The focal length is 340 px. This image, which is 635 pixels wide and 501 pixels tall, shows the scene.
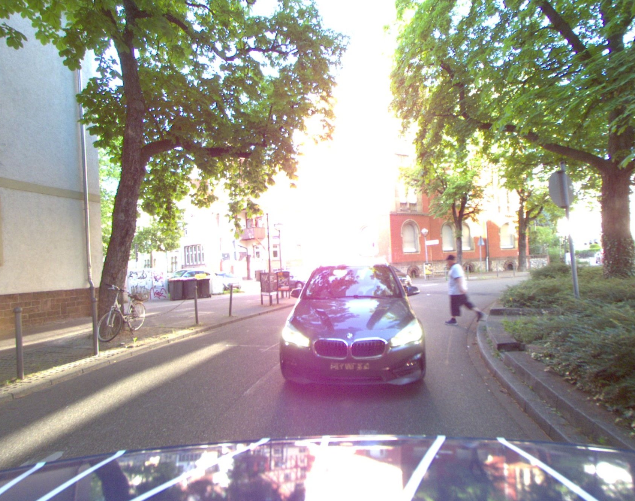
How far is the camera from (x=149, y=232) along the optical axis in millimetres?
30951

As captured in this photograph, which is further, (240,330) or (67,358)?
(240,330)

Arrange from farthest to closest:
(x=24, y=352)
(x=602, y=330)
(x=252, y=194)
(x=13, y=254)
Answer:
(x=252, y=194)
(x=13, y=254)
(x=24, y=352)
(x=602, y=330)

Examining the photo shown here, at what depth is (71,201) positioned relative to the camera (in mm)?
10842

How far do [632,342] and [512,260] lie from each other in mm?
32105

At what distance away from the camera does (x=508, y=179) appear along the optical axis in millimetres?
14233

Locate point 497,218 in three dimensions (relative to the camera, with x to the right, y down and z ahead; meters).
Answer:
(16.68, -2.90, 31.04)

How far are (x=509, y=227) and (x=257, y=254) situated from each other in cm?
2822

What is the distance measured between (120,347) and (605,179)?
44.8 ft

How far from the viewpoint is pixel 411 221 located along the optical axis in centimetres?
2756

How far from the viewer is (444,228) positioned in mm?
29777

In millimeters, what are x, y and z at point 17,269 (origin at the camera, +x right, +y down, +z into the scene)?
(-8003, 538, 9386)

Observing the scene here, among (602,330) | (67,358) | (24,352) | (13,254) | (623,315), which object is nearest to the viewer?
(602,330)

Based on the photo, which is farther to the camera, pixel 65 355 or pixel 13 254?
pixel 13 254

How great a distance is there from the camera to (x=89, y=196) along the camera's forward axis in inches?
447

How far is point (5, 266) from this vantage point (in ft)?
29.9

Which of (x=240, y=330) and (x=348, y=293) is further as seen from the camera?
(x=240, y=330)

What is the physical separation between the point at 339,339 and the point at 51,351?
22.2 ft

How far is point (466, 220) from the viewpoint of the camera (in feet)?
86.1

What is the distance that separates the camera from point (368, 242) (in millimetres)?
28117

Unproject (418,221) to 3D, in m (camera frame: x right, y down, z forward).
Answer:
(8.36, -2.30, 27.88)

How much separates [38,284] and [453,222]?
2442cm

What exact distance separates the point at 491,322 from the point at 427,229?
21.3 metres
